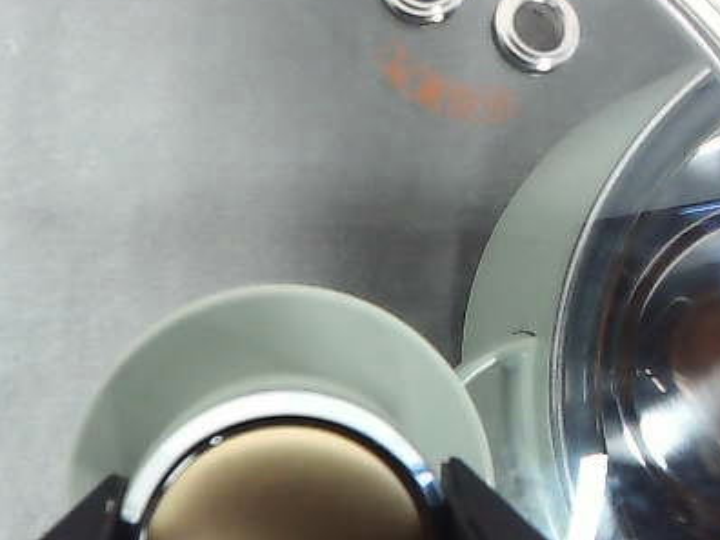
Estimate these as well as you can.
(1) does the spot at (626, 210) sit closer to the lens than the spot at (386, 522) does
Return a boolean.
Solution: False
(2) The spot at (711, 113) or the spot at (413, 453), which one's closer? Tell me briefly.
Solution: It's the spot at (413, 453).
(3) What's the range from the camera to the spot at (160, 130) (inches)? Tell me briefly.
Solution: 15.2 inches, roughly.
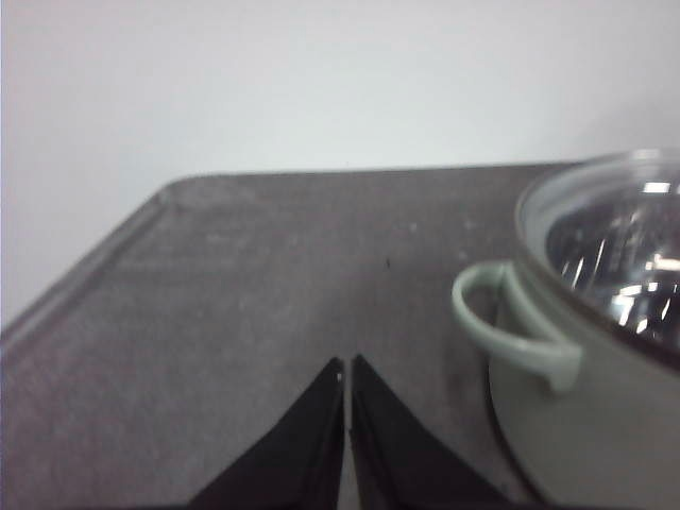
(4) does the spot at (642, 338) sit closer to the lens than the spot at (299, 444) does
Return a boolean.
Solution: False
(5) The spot at (640, 98) or the spot at (652, 413), which one's closer? Tell me briefly.
Solution: It's the spot at (652, 413).
(6) What's the range from the camera to the spot at (523, 357) (inches)? Tell me briefly.
Solution: 7.9 inches, roughly.
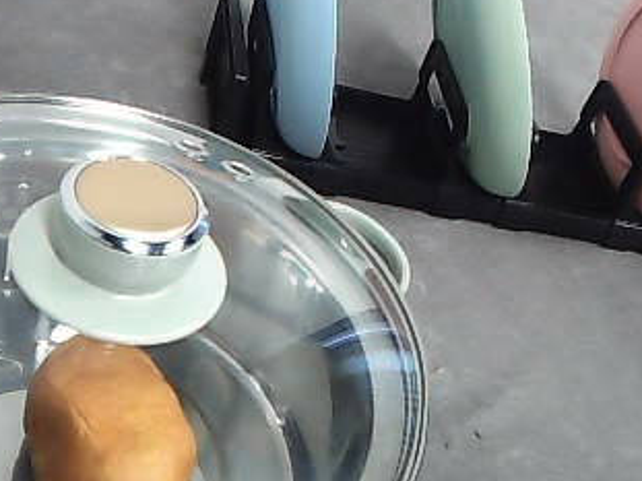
(7) does the spot at (149, 281) sit closer to the lens than the spot at (506, 184) does
Return a boolean.
Solution: True
(8) The spot at (257, 176) or the spot at (203, 259), which one's closer? Tell me briefly.
Solution: It's the spot at (203, 259).
(9) What's the range from the camera to the spot at (93, 188) (inches)? Tell me briefly.
Solution: 11.4 inches, roughly.
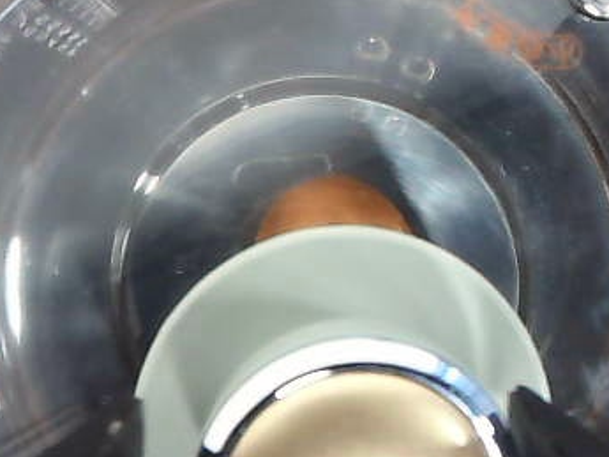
(10) does the spot at (278, 323) sit closer to the lens than the spot at (502, 89) does
Return a boolean.
Solution: True
(11) The spot at (424, 397) or the spot at (198, 251), which one's closer? Tell me briefly.
Solution: It's the spot at (424, 397).
(12) What's the range from the camera to the spot at (228, 29) (inches)? Tell me briefly.
Solution: 8.7 inches, roughly.
